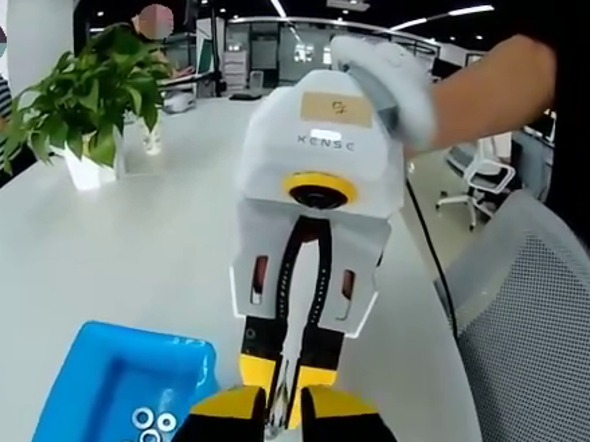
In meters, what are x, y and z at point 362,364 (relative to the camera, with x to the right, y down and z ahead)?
(0.062, 0.126, 0.224)

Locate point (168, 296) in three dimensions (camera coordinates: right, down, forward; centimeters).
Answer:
(-13.8, 7.9, 27.9)

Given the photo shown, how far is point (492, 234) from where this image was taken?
0.263 meters

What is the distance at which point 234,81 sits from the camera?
5112 millimetres

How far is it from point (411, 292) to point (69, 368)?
35.2cm

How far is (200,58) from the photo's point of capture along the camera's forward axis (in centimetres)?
148.3

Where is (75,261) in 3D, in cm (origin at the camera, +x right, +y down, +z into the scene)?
(-31.0, 4.6, 31.1)

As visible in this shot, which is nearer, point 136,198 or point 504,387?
point 504,387

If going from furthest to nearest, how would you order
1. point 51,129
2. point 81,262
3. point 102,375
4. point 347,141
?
point 51,129 → point 81,262 → point 102,375 → point 347,141

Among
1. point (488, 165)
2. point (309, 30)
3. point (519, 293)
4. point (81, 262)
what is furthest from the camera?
point (309, 30)

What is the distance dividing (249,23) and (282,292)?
19.265 ft

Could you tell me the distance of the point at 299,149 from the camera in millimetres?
94

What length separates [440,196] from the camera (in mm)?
2266

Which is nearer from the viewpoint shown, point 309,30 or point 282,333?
point 282,333

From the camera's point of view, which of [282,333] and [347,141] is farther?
[282,333]

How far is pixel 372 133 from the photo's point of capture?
92 mm

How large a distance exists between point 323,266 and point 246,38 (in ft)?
19.098

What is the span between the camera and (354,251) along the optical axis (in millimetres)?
150

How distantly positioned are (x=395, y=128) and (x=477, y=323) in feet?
0.866

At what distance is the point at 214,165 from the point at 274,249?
492 mm

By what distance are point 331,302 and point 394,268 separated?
223mm

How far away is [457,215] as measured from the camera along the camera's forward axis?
200.8cm

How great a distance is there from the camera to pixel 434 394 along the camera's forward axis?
0.640 feet
